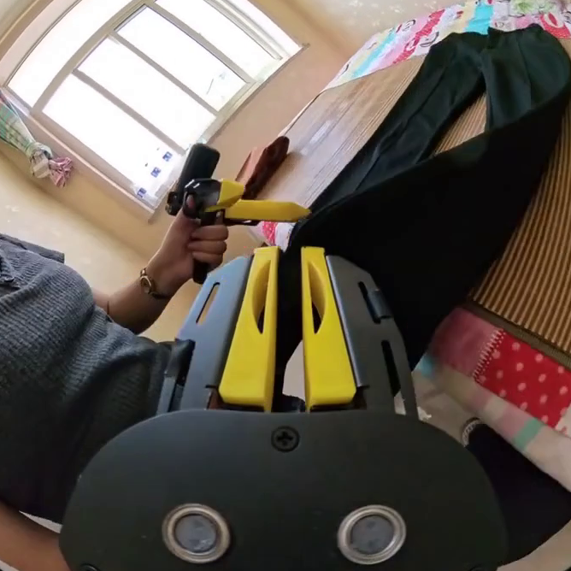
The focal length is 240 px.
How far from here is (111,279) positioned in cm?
116.7

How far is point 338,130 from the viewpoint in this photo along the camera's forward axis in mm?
656

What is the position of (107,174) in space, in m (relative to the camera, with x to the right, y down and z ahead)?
(-1.283, -0.750, 1.304)

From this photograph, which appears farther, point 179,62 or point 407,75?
point 179,62

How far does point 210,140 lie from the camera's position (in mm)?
1366

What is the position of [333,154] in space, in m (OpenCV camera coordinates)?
(0.136, -0.360, 0.592)

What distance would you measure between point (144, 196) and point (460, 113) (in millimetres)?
1776

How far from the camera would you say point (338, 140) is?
2.012ft

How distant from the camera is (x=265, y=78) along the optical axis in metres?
1.304

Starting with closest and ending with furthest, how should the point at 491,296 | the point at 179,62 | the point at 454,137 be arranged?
1. the point at 491,296
2. the point at 454,137
3. the point at 179,62

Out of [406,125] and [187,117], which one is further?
[187,117]

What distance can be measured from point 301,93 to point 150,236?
1518mm

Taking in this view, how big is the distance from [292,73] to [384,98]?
1.272 m

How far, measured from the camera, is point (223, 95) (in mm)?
1406

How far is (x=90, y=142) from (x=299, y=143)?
159.4cm

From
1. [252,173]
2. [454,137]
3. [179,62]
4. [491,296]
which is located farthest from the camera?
[179,62]

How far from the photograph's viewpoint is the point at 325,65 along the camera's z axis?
1333 millimetres

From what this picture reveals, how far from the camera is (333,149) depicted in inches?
24.01

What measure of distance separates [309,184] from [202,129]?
138.6 centimetres

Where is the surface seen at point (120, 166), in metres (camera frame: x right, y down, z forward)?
(-1.192, -0.820, 1.335)

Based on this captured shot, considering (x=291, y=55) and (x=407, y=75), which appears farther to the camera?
(x=291, y=55)

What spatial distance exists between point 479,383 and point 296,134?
1104 mm

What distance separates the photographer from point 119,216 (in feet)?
4.535
